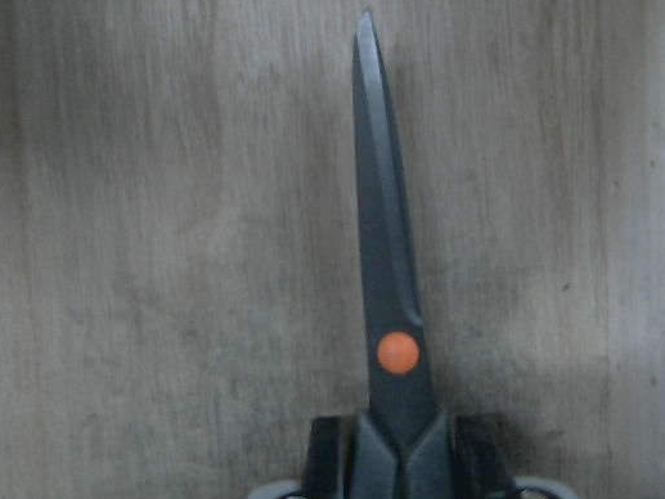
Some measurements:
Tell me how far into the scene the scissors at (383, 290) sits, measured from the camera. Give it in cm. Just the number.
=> 14.1
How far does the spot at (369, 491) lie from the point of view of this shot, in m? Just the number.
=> 0.142
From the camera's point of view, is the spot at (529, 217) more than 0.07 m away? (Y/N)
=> Y
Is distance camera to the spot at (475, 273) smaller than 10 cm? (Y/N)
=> N
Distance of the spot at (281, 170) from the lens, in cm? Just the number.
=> 15.8
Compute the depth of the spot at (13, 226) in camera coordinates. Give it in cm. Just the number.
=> 16.0
